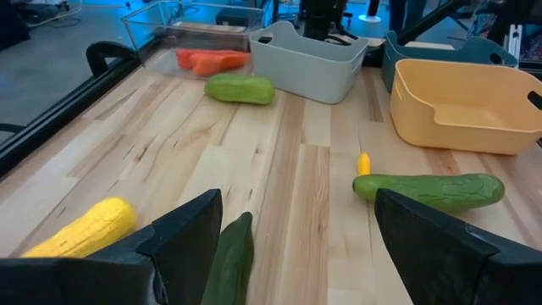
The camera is 26cm above the table.
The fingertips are 17cm off the table.
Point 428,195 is 3cm above the table.
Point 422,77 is 5cm above the table.
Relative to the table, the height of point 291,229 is 0cm.
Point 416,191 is 3cm above the table.
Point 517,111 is 4cm above the table.
